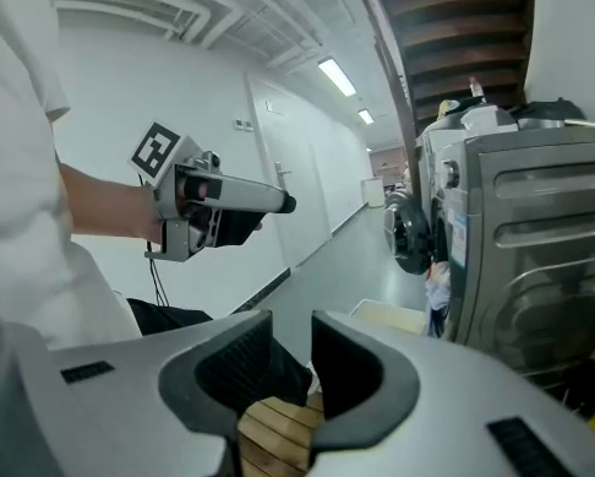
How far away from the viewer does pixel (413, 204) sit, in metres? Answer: 0.821 m.
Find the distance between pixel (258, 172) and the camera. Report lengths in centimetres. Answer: 159.9 cm.
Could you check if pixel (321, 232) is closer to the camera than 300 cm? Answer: Yes.
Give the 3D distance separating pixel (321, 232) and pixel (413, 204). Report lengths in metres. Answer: 1.711 m.
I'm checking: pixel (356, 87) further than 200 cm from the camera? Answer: Yes.
